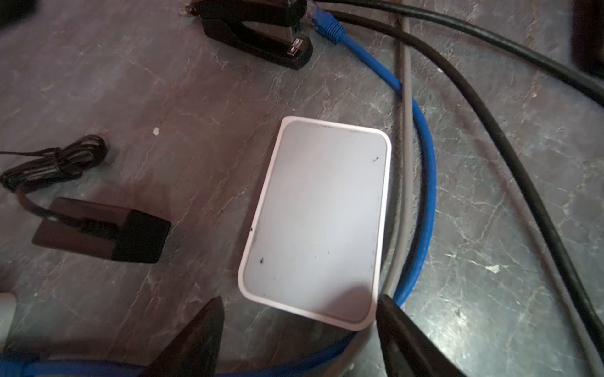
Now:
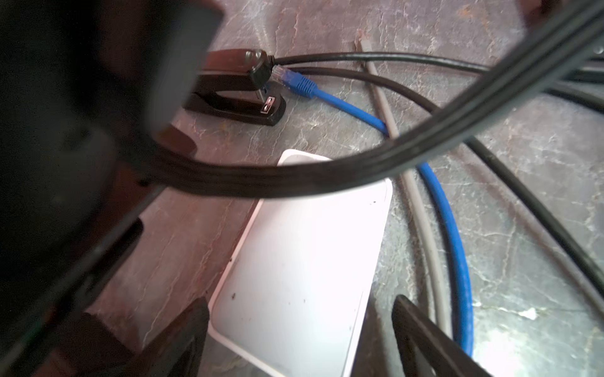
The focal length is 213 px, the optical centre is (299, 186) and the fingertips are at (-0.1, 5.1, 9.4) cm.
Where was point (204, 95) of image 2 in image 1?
[231, 23]
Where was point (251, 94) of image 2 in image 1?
[281, 31]
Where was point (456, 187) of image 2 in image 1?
[460, 158]
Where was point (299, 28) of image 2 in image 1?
out of view
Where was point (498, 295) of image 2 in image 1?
[472, 251]
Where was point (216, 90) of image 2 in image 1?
[244, 20]
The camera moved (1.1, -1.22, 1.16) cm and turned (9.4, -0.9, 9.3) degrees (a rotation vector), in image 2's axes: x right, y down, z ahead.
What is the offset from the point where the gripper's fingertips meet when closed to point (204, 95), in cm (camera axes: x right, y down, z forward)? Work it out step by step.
In image 1: (231, 23)
Lens distortion: small
Without the rotation = (231, 23) rotated by (-9.4, 0.9, -9.3) degrees = (221, 84)
Shift in x = 221 - 204 = 17 px
Pixels from centre = 221 - 299 = -78 px
Depth = (focal length * move right - pixels from centre * move ahead) / shift = (213 * 1.1 - (-78) * 1.16) / 17 = (234.3 - (-90.48)) / 17 = 324.78 / 17 = 19.1 cm
Right of the camera: about -8.5 cm
Down from the camera: about -7.7 cm
From the fingertips = (right, down, depth) - fingertips = (-8.5, -7.7, 19.1) - (-0.1, 5.1, 9.4) = (-8.4, -12.8, 9.7) cm
Would closing now pinch that exact spot? no
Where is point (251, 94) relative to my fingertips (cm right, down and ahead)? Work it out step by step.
In image 1: (281, 31)
Lens distortion: small, but non-square pixels can throw off triangulation
Depth by eye: about 18.0 cm
Right of the camera: about -4.1 cm
Down from the camera: about -7.3 cm
From the fingertips = (right, down, depth) - fingertips = (-4.1, -7.3, 18.0) - (-0.1, 5.1, 9.4) = (-4.0, -12.4, 8.6) cm
Would closing now pinch that exact spot? no
